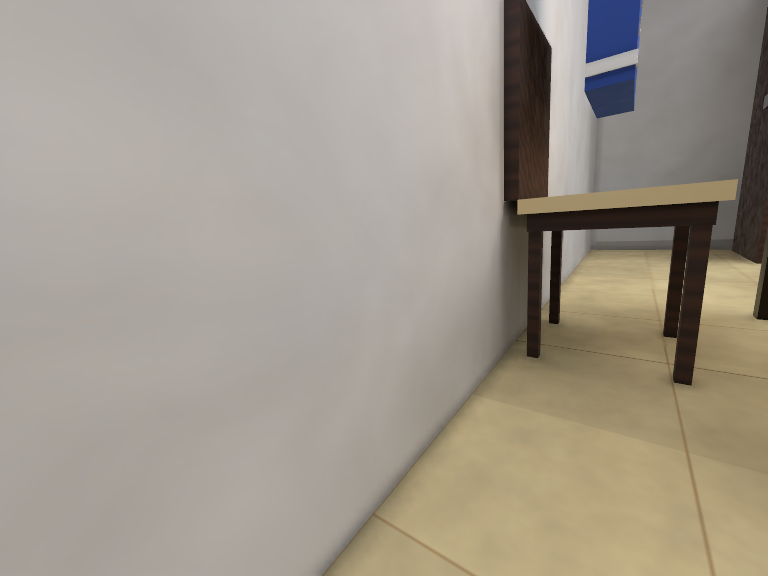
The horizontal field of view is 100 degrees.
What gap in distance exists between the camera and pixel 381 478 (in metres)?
0.522

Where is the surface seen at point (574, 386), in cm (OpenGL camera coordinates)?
(47.8, -24.7, -81.5)

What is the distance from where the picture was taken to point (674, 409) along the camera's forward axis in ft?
2.288

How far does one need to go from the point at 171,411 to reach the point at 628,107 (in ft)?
4.402

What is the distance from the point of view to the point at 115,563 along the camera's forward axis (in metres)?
0.245

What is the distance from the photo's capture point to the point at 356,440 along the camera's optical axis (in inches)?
18.31

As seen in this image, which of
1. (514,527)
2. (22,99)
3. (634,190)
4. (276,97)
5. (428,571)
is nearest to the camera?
(22,99)

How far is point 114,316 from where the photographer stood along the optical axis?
0.235 meters

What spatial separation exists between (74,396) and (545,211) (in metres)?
0.947

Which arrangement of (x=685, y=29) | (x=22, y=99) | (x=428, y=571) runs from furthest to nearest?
(x=685, y=29)
(x=428, y=571)
(x=22, y=99)

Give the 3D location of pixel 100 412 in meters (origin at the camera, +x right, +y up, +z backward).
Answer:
(-0.203, -0.089, -0.232)

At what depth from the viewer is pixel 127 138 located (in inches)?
9.22

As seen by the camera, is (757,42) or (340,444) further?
(757,42)

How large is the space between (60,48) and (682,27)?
3.787 metres

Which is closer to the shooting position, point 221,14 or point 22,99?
point 22,99

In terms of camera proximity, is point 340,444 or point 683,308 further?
point 683,308

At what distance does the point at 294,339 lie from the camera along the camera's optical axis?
0.365 metres

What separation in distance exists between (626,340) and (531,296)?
397 mm

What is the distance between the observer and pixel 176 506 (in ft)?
0.908

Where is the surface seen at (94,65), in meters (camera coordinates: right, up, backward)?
(-0.194, 0.149, -0.218)

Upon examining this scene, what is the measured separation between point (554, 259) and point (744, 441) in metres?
0.722

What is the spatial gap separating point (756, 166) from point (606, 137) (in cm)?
103.2

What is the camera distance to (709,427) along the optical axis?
636 millimetres
